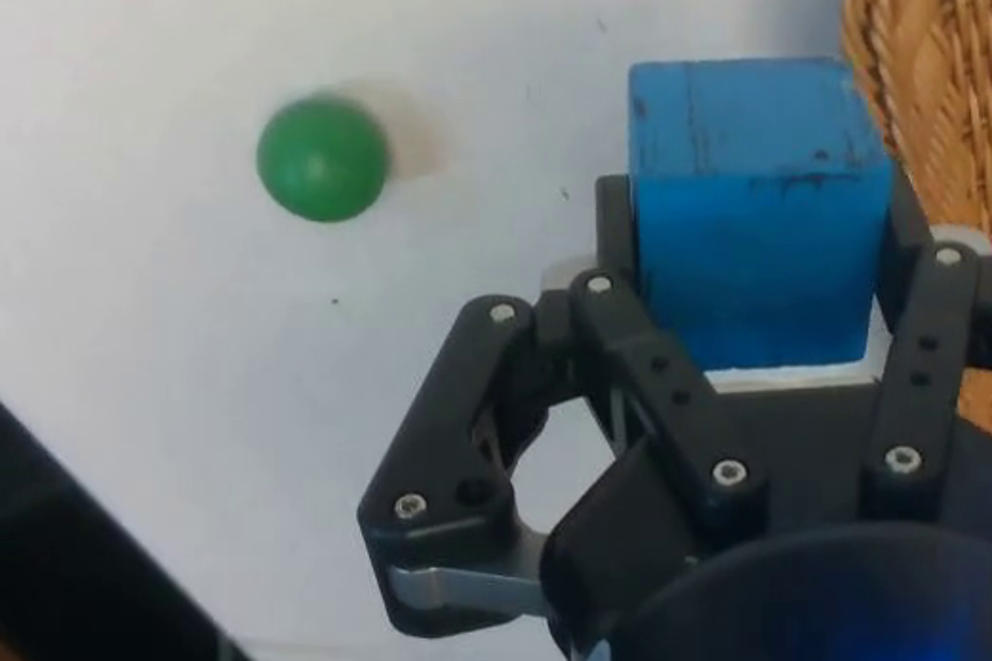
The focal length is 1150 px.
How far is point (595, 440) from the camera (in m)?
0.53
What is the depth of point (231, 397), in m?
0.53
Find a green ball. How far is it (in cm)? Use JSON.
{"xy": [324, 153], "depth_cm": 39.2}
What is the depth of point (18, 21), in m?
0.40
